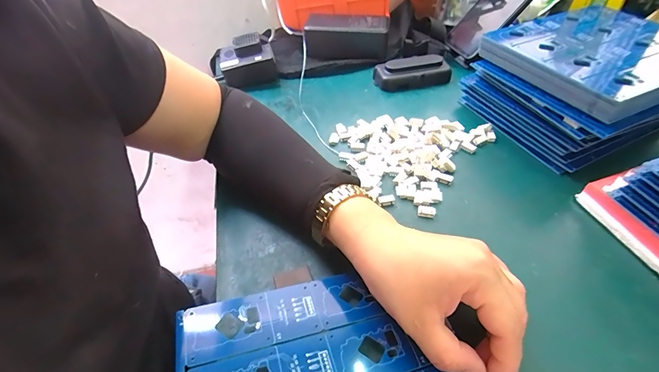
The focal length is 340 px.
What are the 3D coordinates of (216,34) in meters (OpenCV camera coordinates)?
(-0.203, -0.271, 0.607)

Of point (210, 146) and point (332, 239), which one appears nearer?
point (332, 239)

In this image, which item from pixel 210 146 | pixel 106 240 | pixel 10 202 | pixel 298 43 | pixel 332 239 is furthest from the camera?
pixel 298 43

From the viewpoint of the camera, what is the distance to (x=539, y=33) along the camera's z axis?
15.36 inches

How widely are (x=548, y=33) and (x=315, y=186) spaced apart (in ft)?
1.083

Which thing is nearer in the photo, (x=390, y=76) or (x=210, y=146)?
(x=210, y=146)

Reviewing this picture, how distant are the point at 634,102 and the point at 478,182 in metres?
0.141

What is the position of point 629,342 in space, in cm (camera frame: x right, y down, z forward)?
(21.0, 11.0, 23.6)

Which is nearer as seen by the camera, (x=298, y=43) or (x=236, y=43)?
(x=236, y=43)

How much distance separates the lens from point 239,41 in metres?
0.508

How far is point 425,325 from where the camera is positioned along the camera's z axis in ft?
0.665

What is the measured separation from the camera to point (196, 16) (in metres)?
0.586

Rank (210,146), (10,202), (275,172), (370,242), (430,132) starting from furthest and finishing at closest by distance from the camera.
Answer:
1. (430,132)
2. (210,146)
3. (275,172)
4. (370,242)
5. (10,202)

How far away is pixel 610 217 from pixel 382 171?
0.679 feet

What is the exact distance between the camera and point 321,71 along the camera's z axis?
1.686 feet

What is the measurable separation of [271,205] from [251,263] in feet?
0.184

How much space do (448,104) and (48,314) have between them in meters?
0.458

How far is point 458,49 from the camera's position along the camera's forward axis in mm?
525

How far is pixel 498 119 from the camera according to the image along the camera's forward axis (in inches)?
16.14

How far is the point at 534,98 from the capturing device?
353 mm

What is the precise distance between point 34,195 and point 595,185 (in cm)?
41.2

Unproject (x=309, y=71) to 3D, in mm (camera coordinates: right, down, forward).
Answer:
(-30, -174, 517)

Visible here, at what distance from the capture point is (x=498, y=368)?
0.200m
